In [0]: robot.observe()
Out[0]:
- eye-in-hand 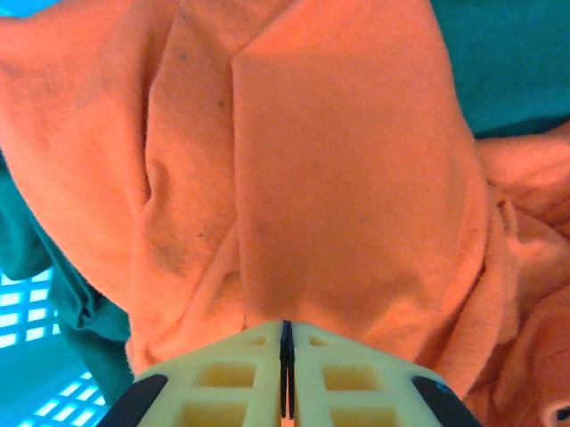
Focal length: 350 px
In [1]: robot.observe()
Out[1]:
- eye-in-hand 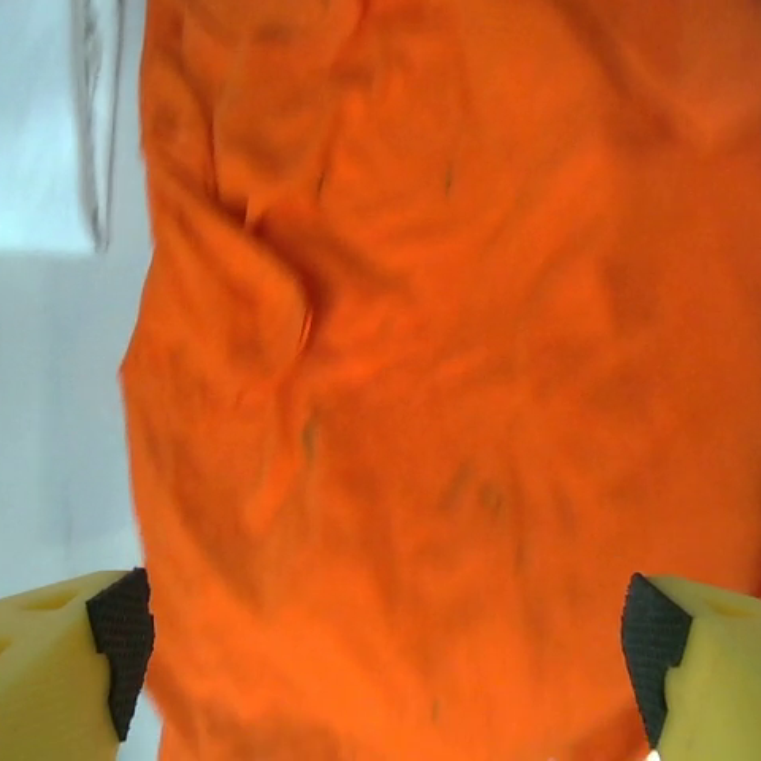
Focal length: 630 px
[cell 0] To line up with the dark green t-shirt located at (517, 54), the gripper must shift right.
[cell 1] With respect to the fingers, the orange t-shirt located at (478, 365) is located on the right.
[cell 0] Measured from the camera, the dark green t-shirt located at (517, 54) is 13 centimetres away.
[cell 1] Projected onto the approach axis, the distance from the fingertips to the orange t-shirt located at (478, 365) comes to 19 centimetres.
